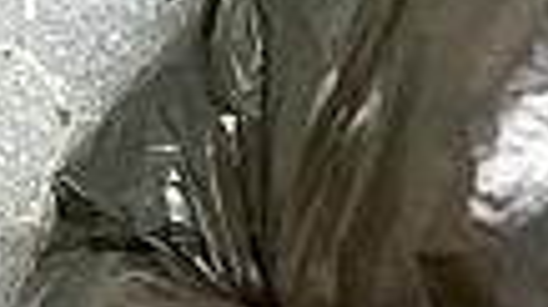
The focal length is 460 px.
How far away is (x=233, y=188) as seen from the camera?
0.138 meters

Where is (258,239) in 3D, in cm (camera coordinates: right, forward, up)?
(-0.4, 13.6, -2.5)

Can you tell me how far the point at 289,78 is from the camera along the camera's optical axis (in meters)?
0.129

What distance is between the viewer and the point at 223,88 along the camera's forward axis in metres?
0.141

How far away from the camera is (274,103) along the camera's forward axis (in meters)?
0.131

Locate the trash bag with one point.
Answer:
(374, 113)

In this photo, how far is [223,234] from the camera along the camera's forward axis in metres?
0.139

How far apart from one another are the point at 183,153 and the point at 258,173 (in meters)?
0.026

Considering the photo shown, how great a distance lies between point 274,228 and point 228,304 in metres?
0.025

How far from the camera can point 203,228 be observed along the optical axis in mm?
140

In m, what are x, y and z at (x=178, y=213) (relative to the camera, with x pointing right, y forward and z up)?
(-0.029, 0.142, -0.018)

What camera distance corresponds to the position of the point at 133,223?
0.147m

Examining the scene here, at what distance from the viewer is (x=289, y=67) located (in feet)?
0.424
